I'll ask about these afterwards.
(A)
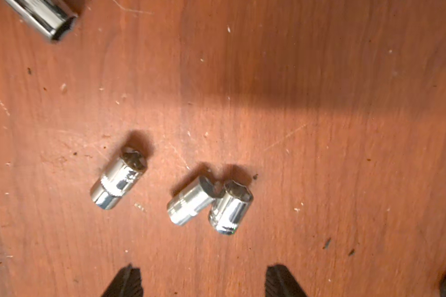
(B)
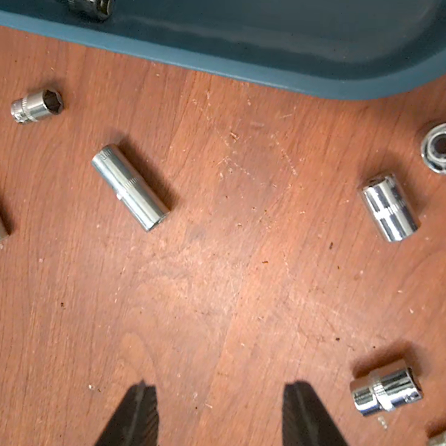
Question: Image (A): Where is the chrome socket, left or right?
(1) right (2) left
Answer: (2)

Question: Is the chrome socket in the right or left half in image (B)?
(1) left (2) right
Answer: (2)

